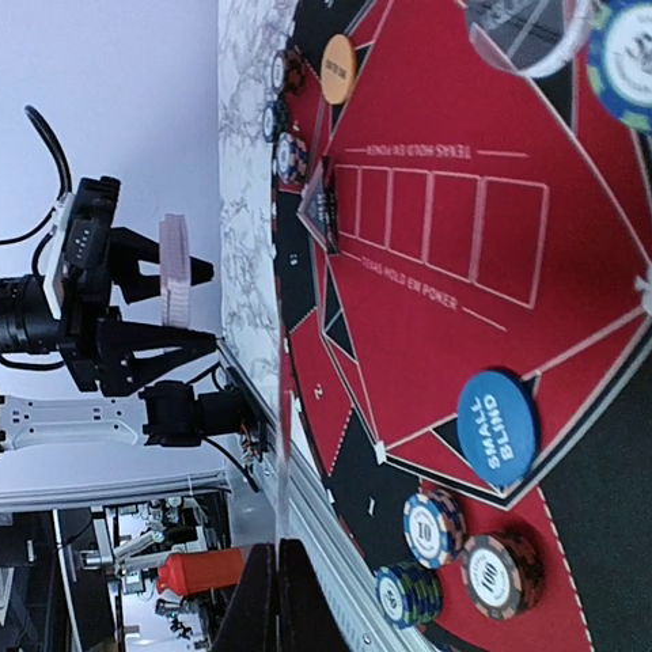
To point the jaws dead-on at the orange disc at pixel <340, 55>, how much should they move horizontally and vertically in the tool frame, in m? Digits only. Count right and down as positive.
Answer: (0.044, -0.126)
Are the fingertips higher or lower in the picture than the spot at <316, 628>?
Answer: higher
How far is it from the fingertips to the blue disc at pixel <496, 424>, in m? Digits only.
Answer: 0.120
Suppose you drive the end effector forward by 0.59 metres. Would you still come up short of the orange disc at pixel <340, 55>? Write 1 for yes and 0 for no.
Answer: 0
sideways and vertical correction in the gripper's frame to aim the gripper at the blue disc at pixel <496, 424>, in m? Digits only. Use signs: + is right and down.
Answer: (0.090, 0.025)
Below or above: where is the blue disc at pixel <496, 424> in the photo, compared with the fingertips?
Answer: above
